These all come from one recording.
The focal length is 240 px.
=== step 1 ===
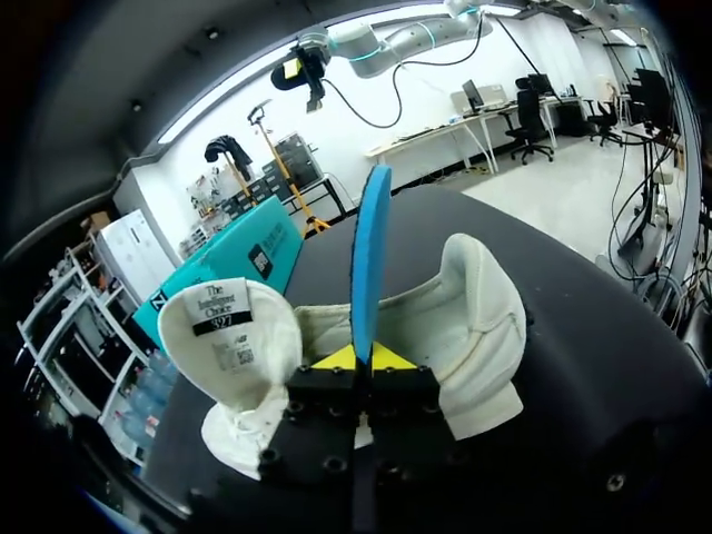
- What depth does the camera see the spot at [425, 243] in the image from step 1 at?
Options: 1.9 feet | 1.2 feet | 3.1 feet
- 1.2 feet
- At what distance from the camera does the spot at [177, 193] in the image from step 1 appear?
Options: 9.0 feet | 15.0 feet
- 9.0 feet
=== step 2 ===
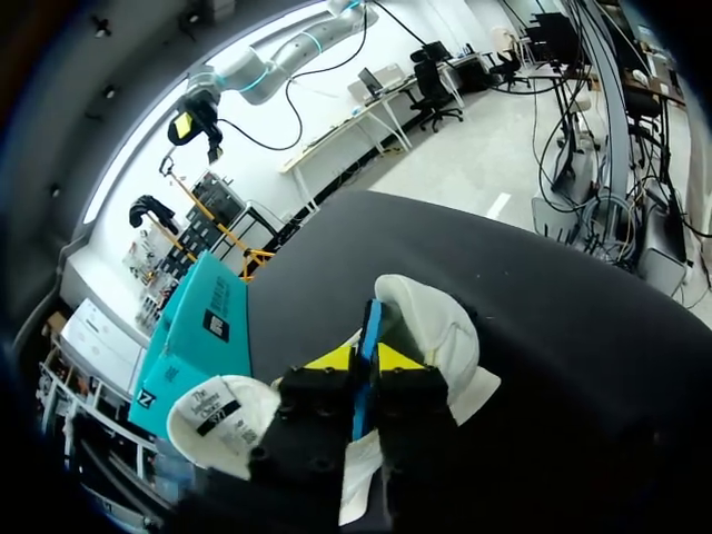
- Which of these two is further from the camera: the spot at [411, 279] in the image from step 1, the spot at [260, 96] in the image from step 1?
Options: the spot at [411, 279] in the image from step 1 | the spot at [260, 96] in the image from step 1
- the spot at [260, 96] in the image from step 1
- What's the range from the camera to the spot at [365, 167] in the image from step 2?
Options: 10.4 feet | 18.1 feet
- 10.4 feet
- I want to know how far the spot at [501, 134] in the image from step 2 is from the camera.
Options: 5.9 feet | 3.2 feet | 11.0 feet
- 5.9 feet
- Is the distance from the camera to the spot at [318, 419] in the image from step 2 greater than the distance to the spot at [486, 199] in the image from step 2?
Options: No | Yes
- No
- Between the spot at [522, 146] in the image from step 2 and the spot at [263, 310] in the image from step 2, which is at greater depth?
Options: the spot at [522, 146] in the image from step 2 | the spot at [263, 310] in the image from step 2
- the spot at [522, 146] in the image from step 2
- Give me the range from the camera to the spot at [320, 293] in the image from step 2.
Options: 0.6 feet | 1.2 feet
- 1.2 feet
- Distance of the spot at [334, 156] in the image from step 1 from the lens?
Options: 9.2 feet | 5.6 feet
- 9.2 feet
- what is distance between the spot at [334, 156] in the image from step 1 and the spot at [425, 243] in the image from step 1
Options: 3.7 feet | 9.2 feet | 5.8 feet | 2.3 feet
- 9.2 feet
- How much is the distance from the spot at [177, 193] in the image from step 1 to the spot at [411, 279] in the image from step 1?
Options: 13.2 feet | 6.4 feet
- 13.2 feet
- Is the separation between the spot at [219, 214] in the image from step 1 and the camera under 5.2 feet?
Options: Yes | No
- No
